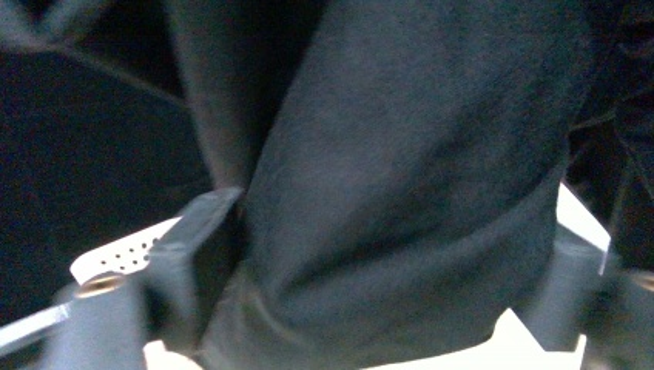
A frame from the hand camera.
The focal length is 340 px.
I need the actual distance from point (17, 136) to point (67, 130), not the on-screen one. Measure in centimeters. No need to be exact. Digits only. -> 12
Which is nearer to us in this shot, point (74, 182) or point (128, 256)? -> point (128, 256)
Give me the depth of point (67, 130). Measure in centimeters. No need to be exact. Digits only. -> 88
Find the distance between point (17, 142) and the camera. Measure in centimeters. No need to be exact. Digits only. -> 87
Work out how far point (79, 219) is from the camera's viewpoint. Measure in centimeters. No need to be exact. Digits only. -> 97
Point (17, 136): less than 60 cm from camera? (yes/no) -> No.
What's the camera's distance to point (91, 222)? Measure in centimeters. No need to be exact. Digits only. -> 98
